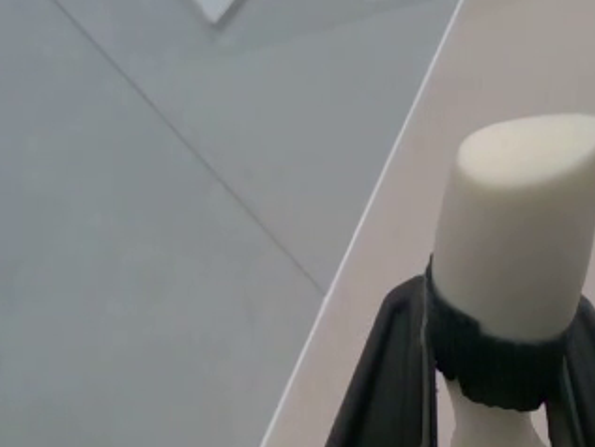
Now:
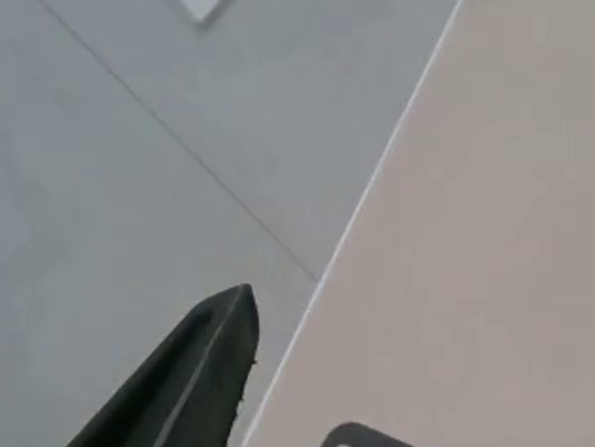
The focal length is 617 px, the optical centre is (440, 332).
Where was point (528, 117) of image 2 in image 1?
[539, 126]
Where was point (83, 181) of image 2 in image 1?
[91, 191]
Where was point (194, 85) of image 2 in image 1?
[204, 85]
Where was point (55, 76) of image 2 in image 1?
[61, 74]
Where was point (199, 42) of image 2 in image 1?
[210, 38]
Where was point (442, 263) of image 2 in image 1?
hidden
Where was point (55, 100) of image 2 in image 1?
[61, 101]
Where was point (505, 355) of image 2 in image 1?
hidden
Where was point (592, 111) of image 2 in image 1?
out of view
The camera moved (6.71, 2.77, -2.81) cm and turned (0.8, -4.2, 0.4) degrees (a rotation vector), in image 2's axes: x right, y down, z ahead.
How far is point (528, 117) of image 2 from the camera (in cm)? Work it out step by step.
Match in image 1: (539, 126)
Lens distortion: small
Corrected for the turn = (539, 126) rotated by (-0.8, 4.2, -0.4) degrees = (584, 132)
Parallax in x = 584 − 528 = 56 px
Pixels from centre = 584 − 440 = 144 px
Depth = (focal length × move right − pixels from centre × move ahead) ÷ parallax = (617 × 6.71 − 144 × (-2.81)) ÷ 56 = (4140.07 − (-404.64)) ÷ 56 = 4544.71 ÷ 56 = 81.2 cm
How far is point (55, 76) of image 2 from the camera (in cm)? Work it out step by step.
Match in image 1: (61, 74)
Lens distortion: small
Corrected for the turn = (61, 74) rotated by (-0.8, 4.2, -0.4) degrees = (121, 97)
Parallax in x = 121 − 55 = 66 px
Pixels from centre = 121 − 440 = -319 px
Depth = (focal length × move right − pixels from centre × move ahead) ÷ parallax = (617 × 6.71 − (-319) × (-2.81)) ÷ 66 = (4140.07 − 896.39) ÷ 66 = 3243.68 ÷ 66 = 49.1 cm
